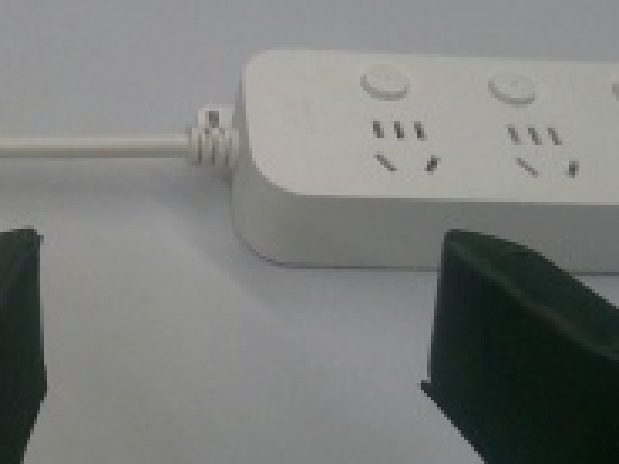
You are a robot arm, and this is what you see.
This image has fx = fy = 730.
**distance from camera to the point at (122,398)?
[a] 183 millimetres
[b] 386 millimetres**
a

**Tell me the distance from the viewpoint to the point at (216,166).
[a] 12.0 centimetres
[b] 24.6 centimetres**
b

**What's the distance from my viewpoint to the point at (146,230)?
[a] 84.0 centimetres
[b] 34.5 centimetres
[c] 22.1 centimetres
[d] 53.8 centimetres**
c

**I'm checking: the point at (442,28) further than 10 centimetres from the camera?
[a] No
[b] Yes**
b

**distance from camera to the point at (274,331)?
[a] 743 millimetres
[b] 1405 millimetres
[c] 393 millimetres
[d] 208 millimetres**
d

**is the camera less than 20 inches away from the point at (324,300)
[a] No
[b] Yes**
b

